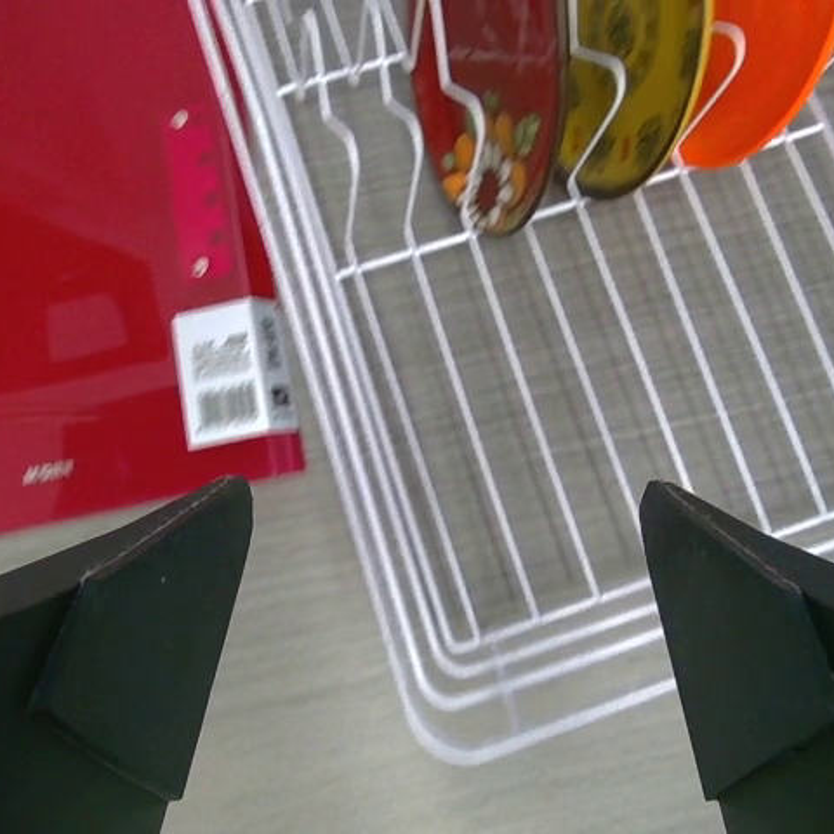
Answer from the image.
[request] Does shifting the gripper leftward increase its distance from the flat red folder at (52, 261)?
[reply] no
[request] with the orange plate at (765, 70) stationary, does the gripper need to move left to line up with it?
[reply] no
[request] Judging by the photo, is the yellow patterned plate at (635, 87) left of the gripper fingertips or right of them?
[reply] right
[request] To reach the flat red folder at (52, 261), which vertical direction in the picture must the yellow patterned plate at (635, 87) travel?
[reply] down
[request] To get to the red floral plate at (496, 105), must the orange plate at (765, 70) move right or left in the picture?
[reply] left
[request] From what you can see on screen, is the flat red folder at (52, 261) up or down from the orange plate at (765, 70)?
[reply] down
